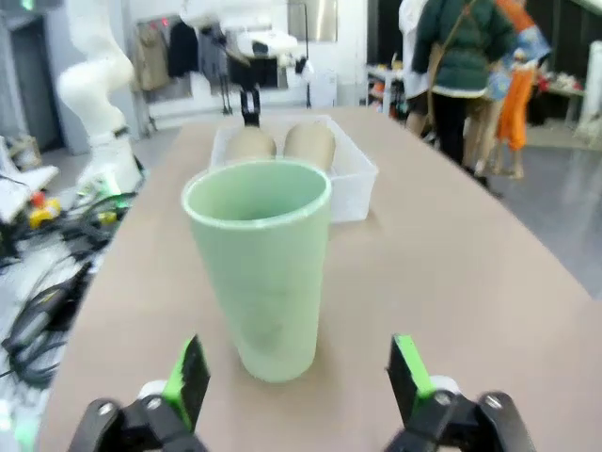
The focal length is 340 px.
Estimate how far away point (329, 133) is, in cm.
53.1
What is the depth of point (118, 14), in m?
2.72
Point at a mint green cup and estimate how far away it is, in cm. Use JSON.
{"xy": [232, 198], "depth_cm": 22.6}
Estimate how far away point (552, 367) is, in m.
0.24
